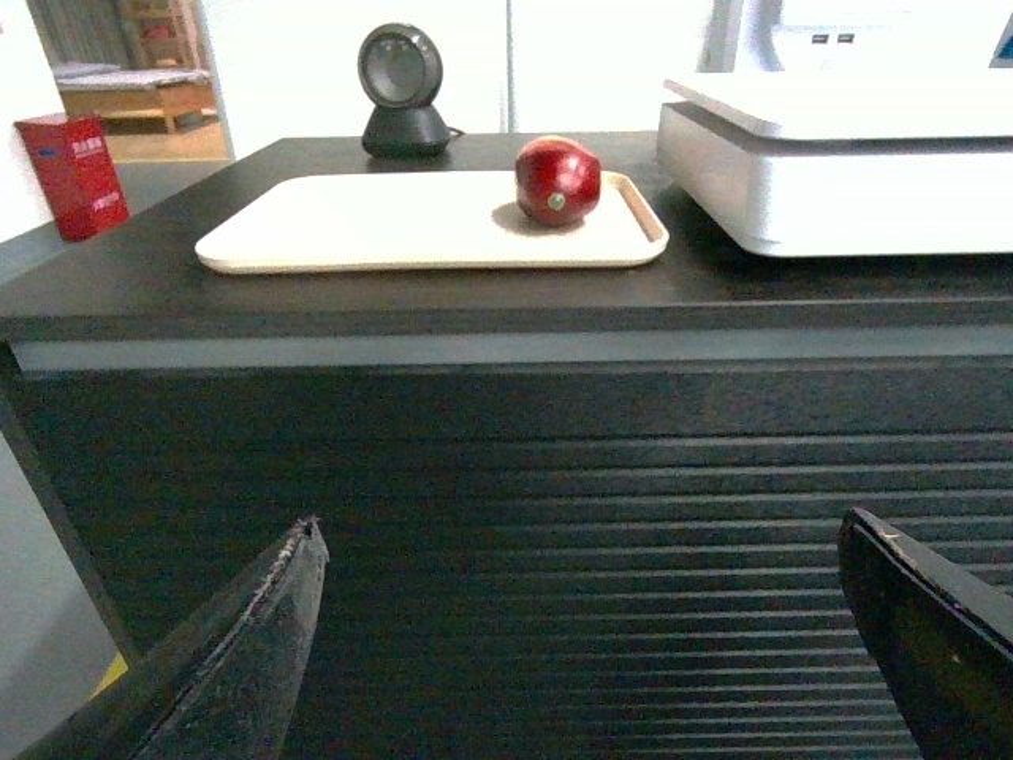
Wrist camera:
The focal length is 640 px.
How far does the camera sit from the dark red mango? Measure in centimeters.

42.5 cm

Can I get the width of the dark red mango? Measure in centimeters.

5.8 cm

